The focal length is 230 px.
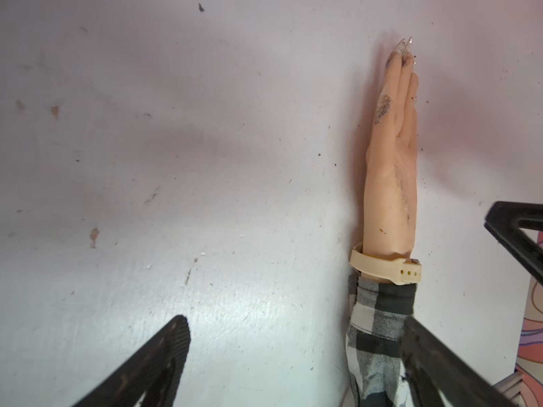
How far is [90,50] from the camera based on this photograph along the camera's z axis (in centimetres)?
12.4

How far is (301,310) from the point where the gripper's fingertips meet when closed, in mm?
113

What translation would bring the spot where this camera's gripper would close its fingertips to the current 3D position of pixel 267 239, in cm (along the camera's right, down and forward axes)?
(-1.0, -2.3, 8.3)

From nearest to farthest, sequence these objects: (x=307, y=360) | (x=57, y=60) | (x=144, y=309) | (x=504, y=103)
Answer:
(x=57, y=60)
(x=144, y=309)
(x=307, y=360)
(x=504, y=103)

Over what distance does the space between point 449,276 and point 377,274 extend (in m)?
0.211

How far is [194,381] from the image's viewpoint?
6.56 inches

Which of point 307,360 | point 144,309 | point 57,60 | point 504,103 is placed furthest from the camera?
point 504,103

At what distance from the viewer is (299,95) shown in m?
0.176

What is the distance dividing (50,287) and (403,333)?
0.560 feet

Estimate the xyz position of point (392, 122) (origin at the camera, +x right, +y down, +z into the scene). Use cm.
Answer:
(9.6, -6.0, 17.3)

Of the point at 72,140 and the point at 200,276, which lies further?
the point at 200,276

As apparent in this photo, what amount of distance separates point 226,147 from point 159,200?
0.172ft

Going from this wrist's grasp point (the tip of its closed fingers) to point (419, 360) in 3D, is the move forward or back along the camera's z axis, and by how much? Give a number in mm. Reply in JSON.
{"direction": "back", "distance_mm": 23}

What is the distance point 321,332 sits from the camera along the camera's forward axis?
213 mm

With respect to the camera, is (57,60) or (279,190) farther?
(279,190)

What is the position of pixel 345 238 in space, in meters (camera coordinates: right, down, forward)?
(0.071, 0.032, 0.213)

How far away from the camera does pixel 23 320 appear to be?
0.413ft

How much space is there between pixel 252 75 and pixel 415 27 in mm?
199

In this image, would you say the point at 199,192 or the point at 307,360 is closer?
the point at 199,192

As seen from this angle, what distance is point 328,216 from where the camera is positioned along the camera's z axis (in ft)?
0.659

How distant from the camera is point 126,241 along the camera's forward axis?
14.0 cm

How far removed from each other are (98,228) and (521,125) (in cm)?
60.7

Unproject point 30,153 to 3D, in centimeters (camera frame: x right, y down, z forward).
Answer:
(-11.6, -2.3, 11.9)

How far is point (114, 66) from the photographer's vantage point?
12.9 centimetres

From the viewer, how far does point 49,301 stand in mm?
129

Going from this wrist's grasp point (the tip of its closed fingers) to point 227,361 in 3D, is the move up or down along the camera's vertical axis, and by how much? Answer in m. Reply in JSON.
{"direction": "down", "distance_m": 0.062}

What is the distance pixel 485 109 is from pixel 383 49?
22.6 centimetres
